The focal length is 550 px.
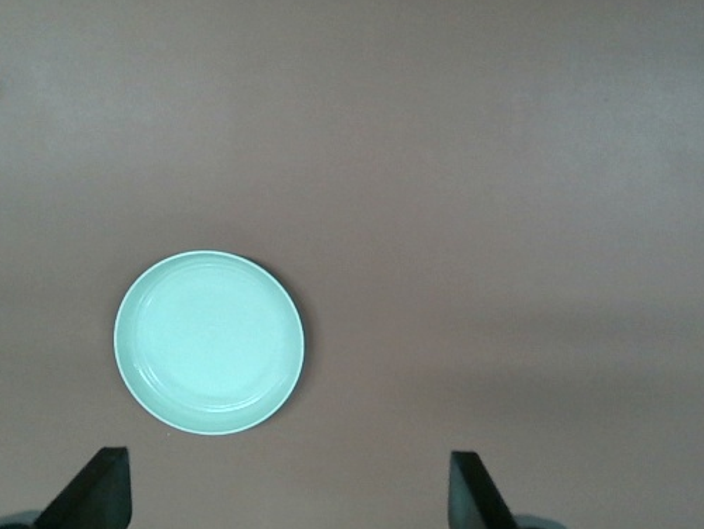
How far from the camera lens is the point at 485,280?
0.584m

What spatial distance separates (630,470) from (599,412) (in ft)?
0.261

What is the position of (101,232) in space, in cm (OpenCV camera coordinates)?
(-26.5, -3.4, 56.5)

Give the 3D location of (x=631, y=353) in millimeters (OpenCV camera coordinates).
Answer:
(304, 97, 600)

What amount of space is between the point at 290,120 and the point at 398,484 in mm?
417

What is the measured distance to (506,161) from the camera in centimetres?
56.5

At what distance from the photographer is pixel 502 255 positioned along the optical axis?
58.0 cm

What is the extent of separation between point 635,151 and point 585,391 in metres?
0.261

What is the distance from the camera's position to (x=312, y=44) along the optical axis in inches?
21.35

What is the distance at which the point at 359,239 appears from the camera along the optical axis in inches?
22.57

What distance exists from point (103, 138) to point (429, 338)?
402 mm

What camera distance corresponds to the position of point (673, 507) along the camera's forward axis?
24.70 inches

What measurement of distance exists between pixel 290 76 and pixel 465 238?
0.805 feet

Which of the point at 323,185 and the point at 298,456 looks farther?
the point at 298,456

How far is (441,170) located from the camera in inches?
22.24

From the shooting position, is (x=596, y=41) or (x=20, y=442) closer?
(x=596, y=41)

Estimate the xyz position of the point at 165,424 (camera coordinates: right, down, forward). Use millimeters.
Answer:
(-209, 179, 599)

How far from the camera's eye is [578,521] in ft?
2.058

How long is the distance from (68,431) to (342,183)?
414 millimetres

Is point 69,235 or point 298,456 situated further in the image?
point 298,456

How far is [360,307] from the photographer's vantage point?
1.916 feet
